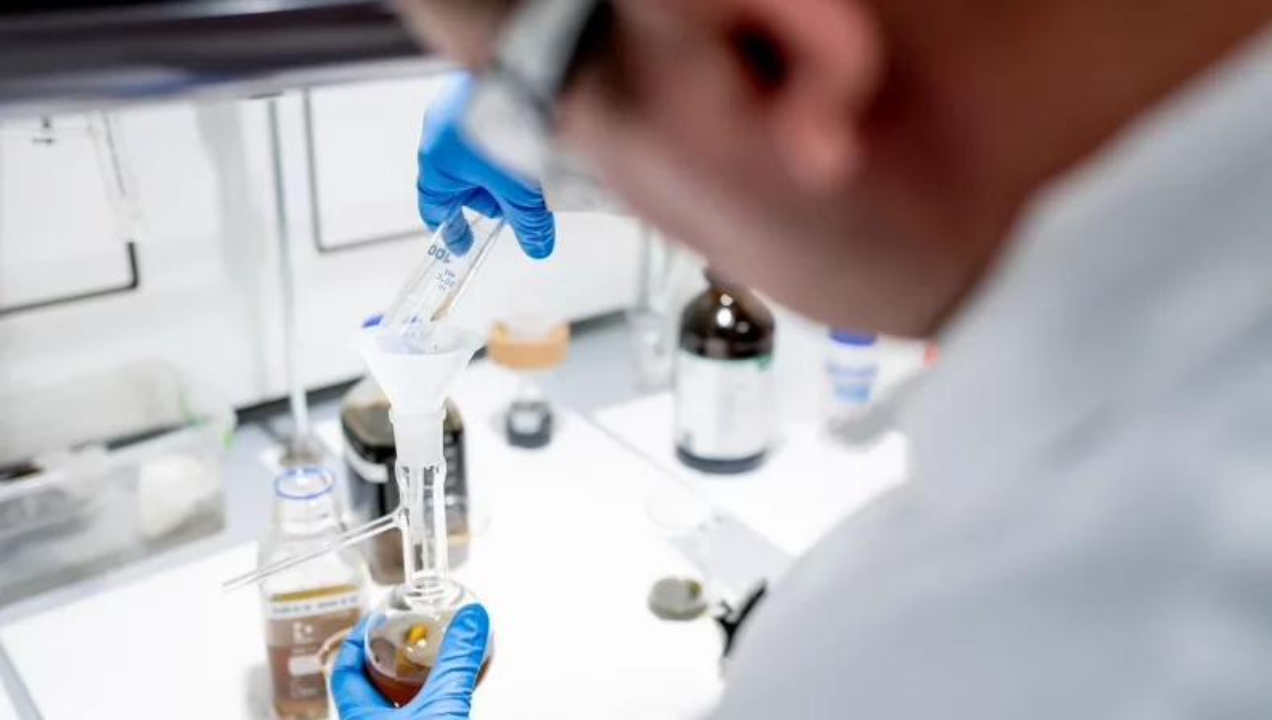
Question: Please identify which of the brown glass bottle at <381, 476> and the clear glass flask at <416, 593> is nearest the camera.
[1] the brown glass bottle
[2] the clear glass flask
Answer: 2

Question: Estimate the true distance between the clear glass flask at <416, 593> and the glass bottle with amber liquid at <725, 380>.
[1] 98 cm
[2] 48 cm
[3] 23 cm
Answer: 2

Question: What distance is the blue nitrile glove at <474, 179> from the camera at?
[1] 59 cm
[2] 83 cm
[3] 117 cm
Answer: 3

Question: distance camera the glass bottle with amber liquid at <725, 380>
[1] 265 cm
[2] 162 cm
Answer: 2

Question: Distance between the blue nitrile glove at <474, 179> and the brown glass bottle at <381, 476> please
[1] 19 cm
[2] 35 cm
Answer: 2

